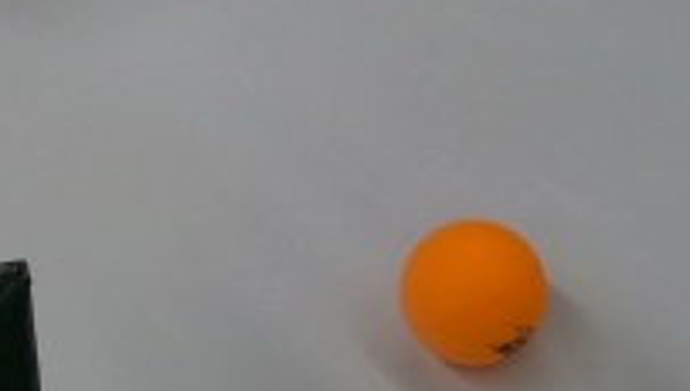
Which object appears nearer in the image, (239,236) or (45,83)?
(239,236)

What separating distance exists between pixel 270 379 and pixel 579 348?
91 millimetres

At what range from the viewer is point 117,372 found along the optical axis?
0.22 metres

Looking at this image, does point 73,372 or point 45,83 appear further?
point 45,83

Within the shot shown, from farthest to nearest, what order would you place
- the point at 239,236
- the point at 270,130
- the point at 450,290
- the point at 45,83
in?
1. the point at 45,83
2. the point at 270,130
3. the point at 239,236
4. the point at 450,290

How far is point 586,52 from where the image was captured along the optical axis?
0.976 ft

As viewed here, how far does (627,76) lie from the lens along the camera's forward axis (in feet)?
0.94

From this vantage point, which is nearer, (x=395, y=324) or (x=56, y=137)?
(x=395, y=324)

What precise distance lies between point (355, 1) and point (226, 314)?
0.16 m

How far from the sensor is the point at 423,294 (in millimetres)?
198

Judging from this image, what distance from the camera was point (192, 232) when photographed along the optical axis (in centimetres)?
24.7

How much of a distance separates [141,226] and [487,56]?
150 mm

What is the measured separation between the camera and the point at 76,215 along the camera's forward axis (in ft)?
0.83

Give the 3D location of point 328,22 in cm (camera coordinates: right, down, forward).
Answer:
(-0.7, -7.3, 31.5)

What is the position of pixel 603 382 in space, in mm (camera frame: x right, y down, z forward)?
(73, 53, 209)

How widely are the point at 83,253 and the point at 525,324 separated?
0.14 metres

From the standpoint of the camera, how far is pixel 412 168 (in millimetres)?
262

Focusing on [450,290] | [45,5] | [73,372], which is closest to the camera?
[450,290]

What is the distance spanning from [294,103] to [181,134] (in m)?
0.04

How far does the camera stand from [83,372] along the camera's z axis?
0.710 feet

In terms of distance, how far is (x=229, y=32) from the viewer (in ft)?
1.03

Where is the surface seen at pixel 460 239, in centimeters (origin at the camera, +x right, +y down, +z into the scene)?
(3.1, 1.2, 20.1)
